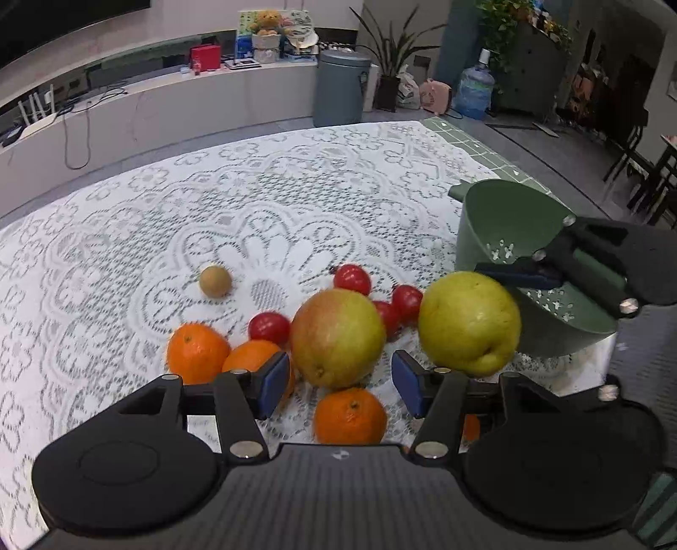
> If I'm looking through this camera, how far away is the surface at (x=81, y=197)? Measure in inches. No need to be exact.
Looks like 13 in.
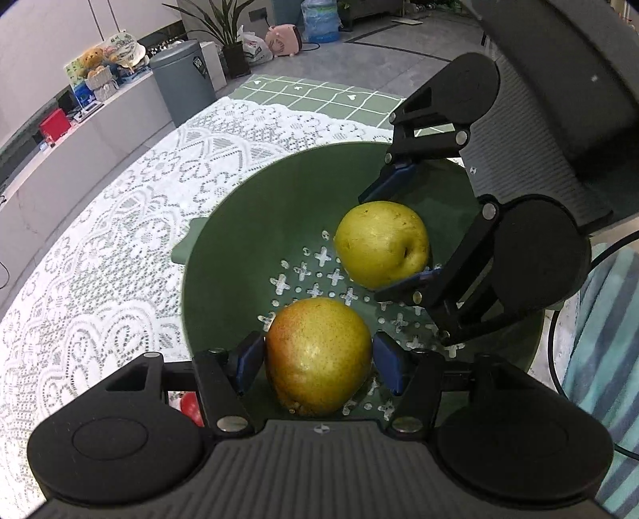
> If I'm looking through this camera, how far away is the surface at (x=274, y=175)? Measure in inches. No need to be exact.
Looks like 8 in.
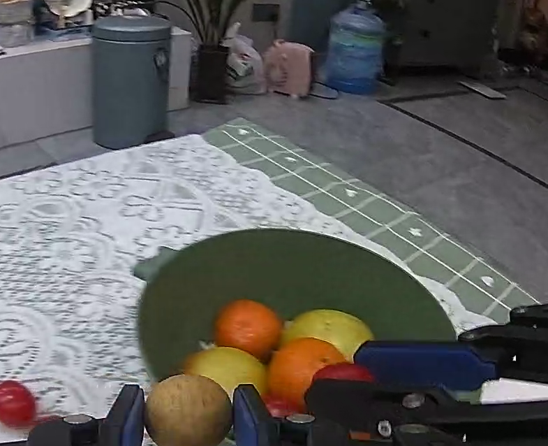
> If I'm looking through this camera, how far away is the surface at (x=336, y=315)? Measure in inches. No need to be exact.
Looks like 13 in.
